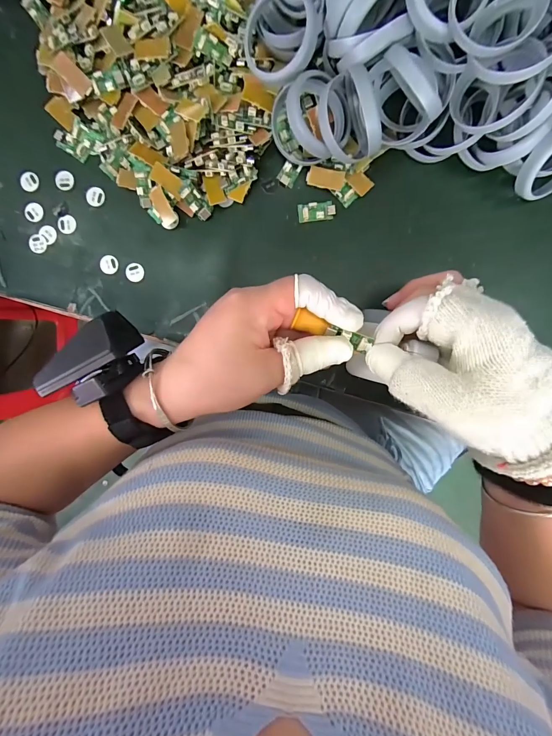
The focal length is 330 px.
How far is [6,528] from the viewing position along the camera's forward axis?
0.712 feet

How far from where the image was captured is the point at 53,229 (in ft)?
1.041

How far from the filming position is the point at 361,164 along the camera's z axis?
294 millimetres

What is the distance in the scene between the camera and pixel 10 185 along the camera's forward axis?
0.316 m

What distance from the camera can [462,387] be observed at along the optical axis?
187 millimetres

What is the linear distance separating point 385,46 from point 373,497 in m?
0.318

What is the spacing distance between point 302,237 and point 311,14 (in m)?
0.151

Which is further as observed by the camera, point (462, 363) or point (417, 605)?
point (462, 363)

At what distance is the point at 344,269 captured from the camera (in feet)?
1.050

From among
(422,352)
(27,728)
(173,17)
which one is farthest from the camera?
(173,17)

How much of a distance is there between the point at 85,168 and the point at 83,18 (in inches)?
4.63

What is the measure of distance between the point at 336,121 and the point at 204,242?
152mm

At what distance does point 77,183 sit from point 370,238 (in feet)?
0.919

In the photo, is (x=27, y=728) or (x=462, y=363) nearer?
(x=27, y=728)

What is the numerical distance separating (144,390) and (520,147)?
33.3 centimetres

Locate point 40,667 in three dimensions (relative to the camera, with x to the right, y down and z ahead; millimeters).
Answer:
(-94, 120, 134)

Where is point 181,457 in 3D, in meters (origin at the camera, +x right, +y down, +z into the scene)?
(-0.060, 0.057, 0.211)

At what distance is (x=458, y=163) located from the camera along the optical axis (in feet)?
0.954

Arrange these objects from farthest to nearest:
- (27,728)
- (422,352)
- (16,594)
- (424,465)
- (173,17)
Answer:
(424,465) → (173,17) → (422,352) → (16,594) → (27,728)

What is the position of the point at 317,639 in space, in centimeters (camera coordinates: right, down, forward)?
(2.0, 12.9, 15.9)

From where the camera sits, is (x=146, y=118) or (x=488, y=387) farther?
(x=146, y=118)

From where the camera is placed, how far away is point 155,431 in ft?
0.747

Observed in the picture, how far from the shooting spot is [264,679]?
14.5 centimetres
